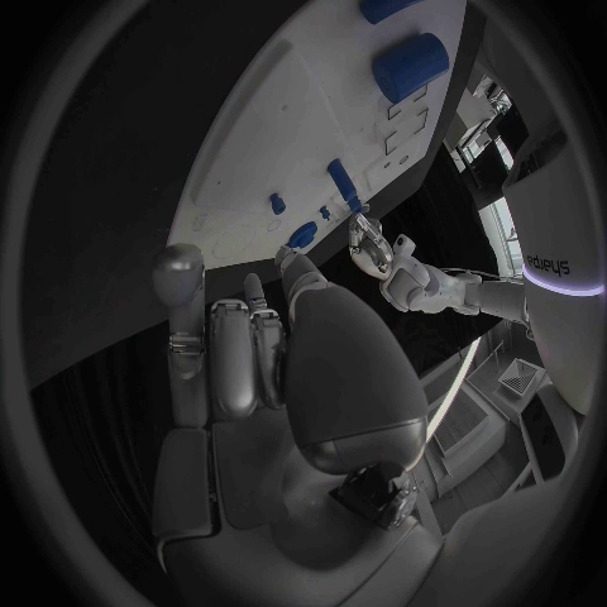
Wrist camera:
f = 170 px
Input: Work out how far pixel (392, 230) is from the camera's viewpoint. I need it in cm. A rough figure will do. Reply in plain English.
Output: Looking through the camera, pixel (392, 230) is about 120 cm away.
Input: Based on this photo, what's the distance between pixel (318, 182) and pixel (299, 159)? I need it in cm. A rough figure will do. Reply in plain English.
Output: The straight-line distance between pixel (318, 182) and pixel (299, 159) is 5 cm.
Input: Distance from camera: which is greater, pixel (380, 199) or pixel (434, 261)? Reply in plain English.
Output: Of the two, pixel (380, 199) and pixel (434, 261), the farther is pixel (434, 261).
